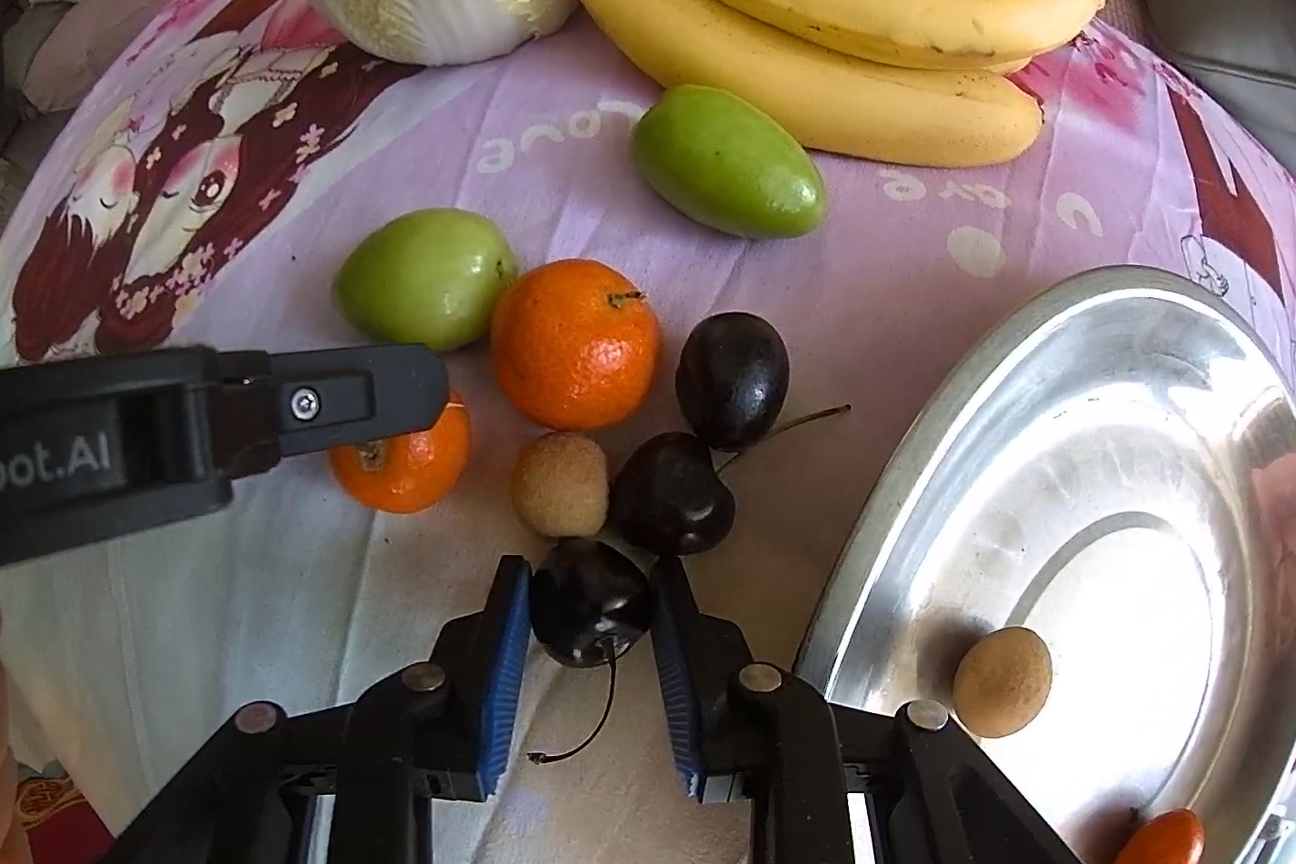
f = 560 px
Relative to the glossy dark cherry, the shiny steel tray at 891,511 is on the right in the image.
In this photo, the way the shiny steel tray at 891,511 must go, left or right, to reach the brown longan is left.
